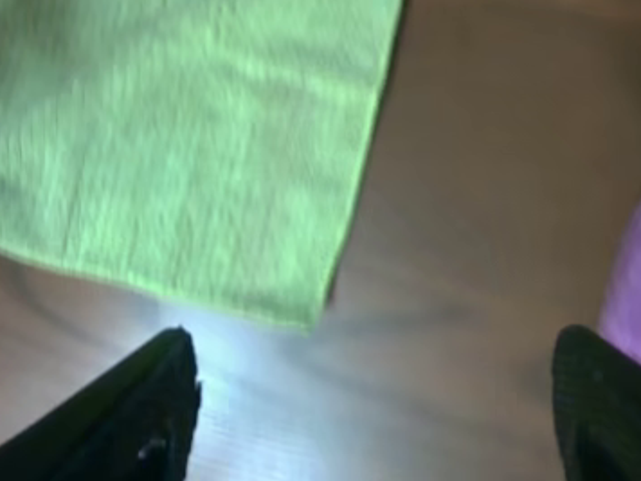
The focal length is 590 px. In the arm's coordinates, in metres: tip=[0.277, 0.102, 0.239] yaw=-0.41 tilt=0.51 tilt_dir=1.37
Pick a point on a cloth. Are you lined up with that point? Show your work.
Cloth: pixel (139, 121)
Spot straight below the gripper: (418, 245)
Offset right in the image: about -0.174 m
Offset up in the image: about 0.075 m
Image right, in the arm's axes = (cos(yaw), sin(yaw)) = (cos(-0.41), sin(-0.41)) = (0.917, -0.399)
Image up, in the arm's axes = (-sin(yaw), cos(yaw)) = (0.399, 0.917)
Move = offset right * image right + offset up * image up = -0.174 * (0.917, -0.399) + 0.075 * (0.399, 0.917) = (-0.130, 0.138) m
Target = tip + move = (0.277, 0.102) + (-0.130, 0.138) = (0.147, 0.240) m
Distance to move = sqrt((-0.130)^2 + 0.138^2) = 0.190 m
Lined up (within 0.02 m)? 0.190 >= 0.02, so no
